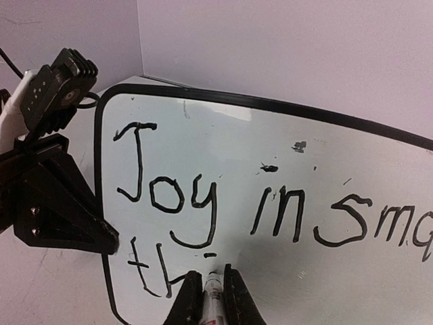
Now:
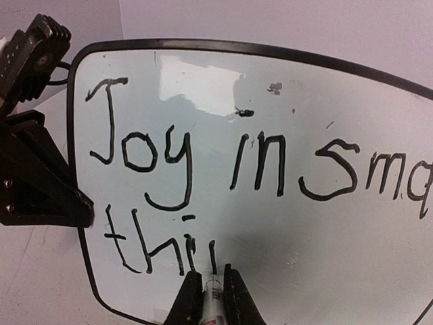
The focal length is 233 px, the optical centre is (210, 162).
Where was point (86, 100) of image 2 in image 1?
[114, 140]
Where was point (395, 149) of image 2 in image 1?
[405, 202]
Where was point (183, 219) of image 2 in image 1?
[205, 256]
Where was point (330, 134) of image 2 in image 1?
[346, 189]
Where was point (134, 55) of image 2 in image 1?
[163, 102]
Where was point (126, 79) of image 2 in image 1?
[155, 125]
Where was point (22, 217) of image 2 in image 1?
[47, 240]
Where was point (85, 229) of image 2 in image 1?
[109, 255]
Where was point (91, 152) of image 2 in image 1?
[119, 189]
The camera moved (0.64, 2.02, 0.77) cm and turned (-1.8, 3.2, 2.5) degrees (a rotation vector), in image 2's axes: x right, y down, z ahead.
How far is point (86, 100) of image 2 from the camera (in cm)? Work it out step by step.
Same point in image 1: (114, 140)
Lens distortion: too large to triangulate
Estimated depth ≈ 11.4 cm
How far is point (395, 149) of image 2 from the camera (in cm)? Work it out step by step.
Same point in image 1: (405, 202)
Lens distortion: too large to triangulate
Estimated depth ≈ 9.1 cm
